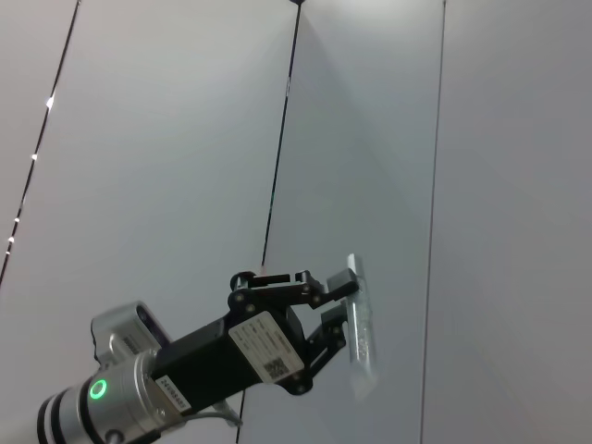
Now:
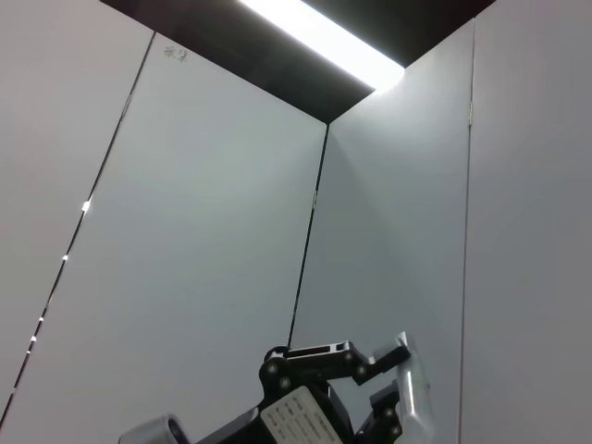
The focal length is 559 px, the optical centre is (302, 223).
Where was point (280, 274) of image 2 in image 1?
[256, 166]
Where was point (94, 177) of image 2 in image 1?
[55, 70]
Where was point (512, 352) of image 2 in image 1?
[478, 232]
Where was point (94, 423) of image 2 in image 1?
[83, 313]
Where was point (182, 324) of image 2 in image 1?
[161, 218]
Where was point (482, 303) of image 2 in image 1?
[451, 187]
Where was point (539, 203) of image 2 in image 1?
[511, 83]
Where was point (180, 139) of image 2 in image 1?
[142, 26]
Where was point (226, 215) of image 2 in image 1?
[196, 108]
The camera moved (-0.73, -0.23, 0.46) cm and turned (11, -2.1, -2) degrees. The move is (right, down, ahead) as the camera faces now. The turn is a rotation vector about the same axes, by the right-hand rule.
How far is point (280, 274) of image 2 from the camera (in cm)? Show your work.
Same point in image 1: (256, 166)
Lens distortion: small
With the camera's turn undone = (256, 166) rotated by (-11, 2.1, 2) degrees = (277, 272)
Parallax in x = 277 - 280 = -3 px, too small to triangulate
Depth by eye ≈ 104.5 cm
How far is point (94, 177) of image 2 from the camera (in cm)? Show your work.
Same point in image 1: (55, 70)
Lens distortion: small
With the camera's turn undone = (55, 70) rotated by (-11, 2.1, 2) degrees = (90, 175)
Parallax in x = 90 - 94 = -4 px, too small to triangulate
Depth by eye ≈ 91.6 cm
